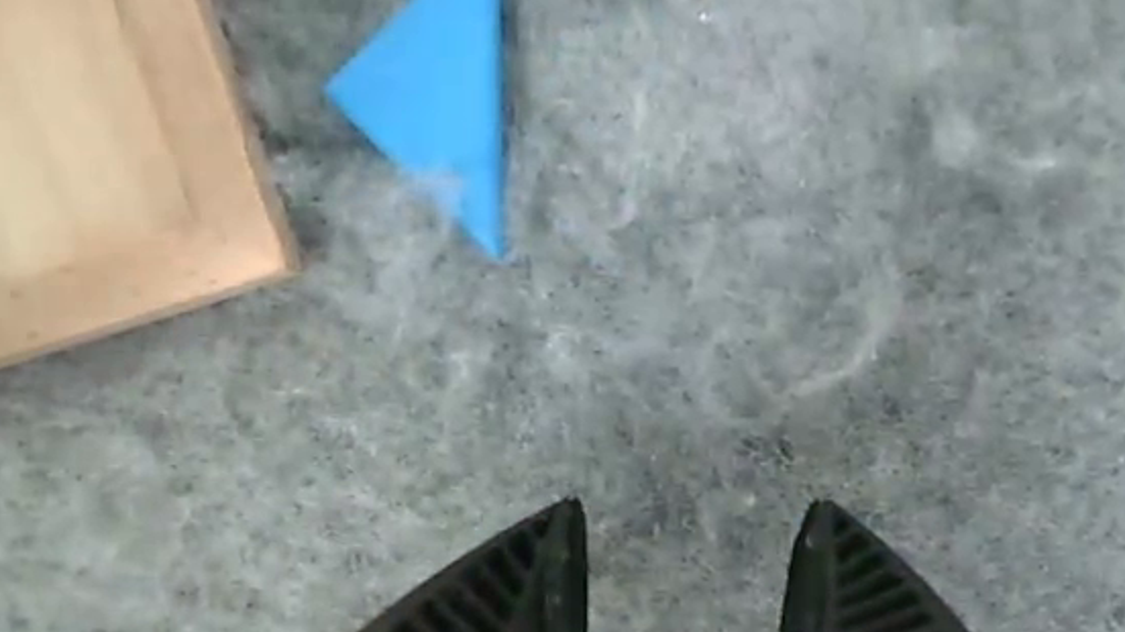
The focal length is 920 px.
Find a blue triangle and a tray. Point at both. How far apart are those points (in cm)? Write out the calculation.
Blue triangle: at (439, 90), depth ≈ 13.3 cm
Tray: at (102, 137), depth ≈ 13.3 cm
Gap across the image ≈ 4.8 cm
Depth gap = 13.3 − 13.3 = 0.0 cm
Straight-line distance = √(gap across the image² + depth gap²) = √(4.8² + 0.0²) = 4.8 cm
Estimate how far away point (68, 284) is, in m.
0.13
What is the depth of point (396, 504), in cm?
14.3
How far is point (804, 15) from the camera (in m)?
0.14
